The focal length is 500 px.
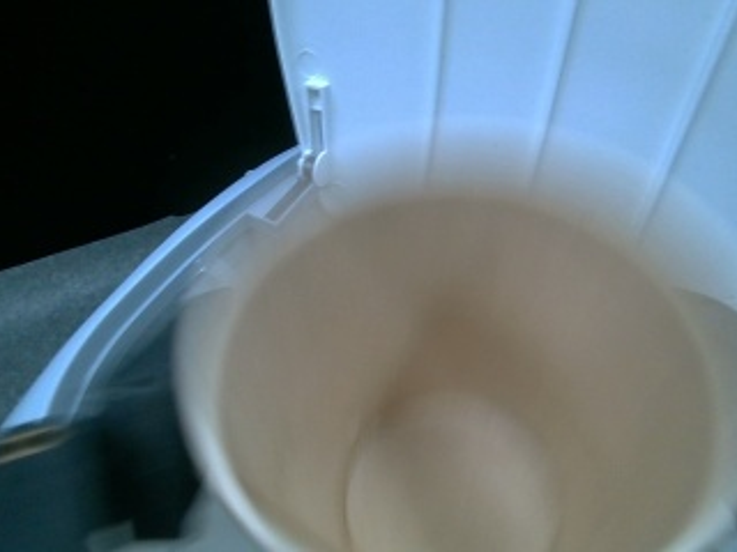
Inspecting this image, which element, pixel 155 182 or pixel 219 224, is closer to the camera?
pixel 219 224

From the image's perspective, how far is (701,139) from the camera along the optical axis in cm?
11.9

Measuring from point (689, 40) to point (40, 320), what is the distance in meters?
1.394

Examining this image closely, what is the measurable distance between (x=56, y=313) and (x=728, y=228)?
1.382 meters

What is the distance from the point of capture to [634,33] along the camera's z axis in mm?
114

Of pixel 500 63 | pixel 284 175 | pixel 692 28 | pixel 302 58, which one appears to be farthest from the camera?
pixel 284 175

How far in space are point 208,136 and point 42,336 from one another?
24.24 inches

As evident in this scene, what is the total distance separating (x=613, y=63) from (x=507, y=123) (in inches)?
1.13

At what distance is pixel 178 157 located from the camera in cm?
130.3

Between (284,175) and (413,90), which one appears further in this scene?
(284,175)

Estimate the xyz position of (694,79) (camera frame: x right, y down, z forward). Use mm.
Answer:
(77, -47, 113)

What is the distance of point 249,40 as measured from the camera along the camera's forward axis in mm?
1203

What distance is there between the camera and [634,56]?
0.117 metres

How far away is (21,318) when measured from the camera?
1.213m

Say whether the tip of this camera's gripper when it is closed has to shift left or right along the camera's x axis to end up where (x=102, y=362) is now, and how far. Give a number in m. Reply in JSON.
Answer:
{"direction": "left", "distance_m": 0.079}

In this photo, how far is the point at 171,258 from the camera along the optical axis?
0.153m

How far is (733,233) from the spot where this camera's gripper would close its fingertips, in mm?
74

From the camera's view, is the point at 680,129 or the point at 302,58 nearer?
the point at 680,129

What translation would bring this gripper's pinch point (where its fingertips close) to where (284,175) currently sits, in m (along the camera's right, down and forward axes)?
(-0.045, -0.044, 0.069)

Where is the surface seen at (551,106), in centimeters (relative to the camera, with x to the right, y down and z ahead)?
(4.7, -4.3, 12.6)

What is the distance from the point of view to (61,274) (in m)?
1.284

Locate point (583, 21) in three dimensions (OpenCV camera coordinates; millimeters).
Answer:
(52, -61, 118)

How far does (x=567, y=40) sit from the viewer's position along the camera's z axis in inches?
4.78

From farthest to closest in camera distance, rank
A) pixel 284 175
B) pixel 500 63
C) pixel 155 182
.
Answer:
pixel 155 182, pixel 284 175, pixel 500 63

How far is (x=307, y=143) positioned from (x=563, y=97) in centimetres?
8.4

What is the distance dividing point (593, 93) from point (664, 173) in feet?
0.093
